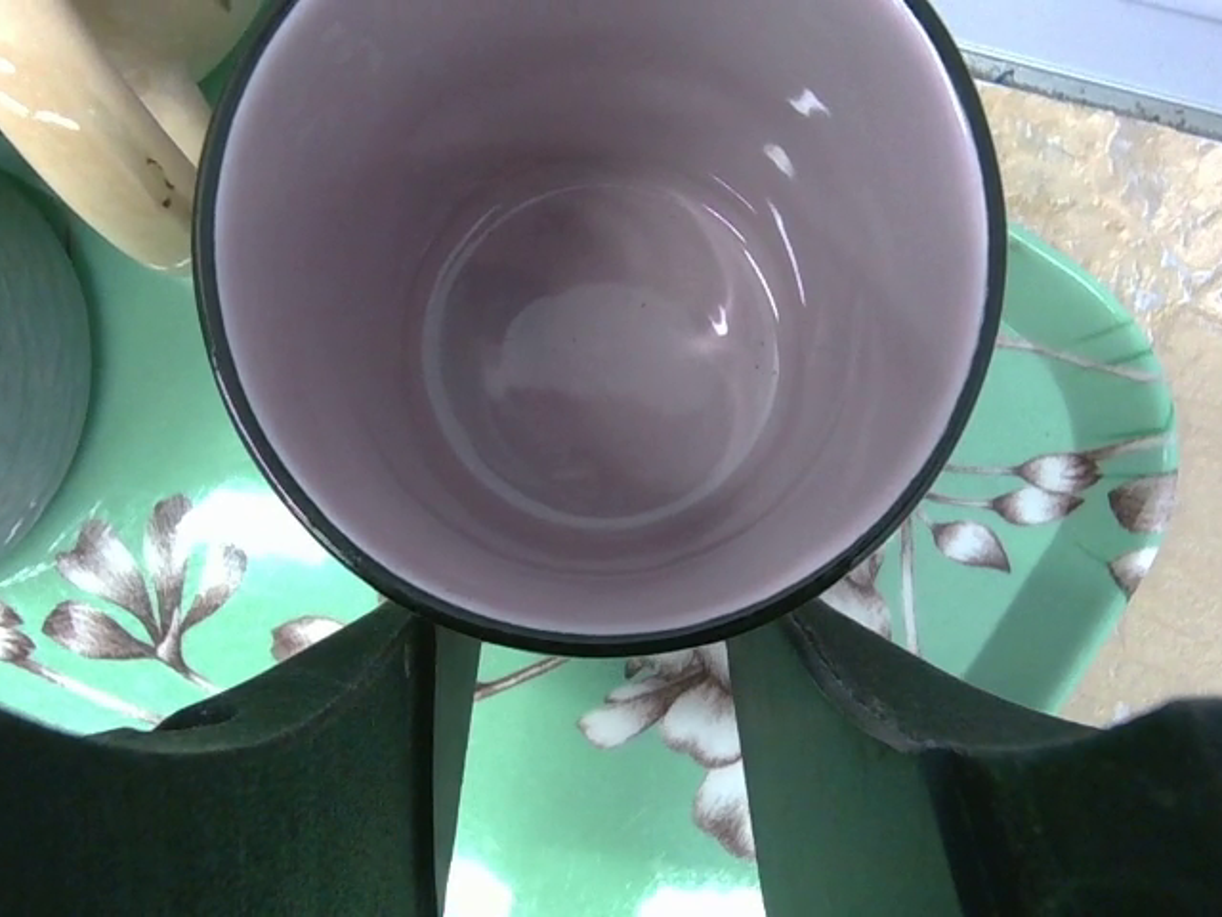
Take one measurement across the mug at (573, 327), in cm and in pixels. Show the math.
Physical size ≈ 8.4 cm
Edge pixels: (205, 327), (995, 327)
Size in the image = 995 - 205 = 790 px
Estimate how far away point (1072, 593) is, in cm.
16.8
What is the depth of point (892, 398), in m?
0.099
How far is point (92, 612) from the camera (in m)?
0.175
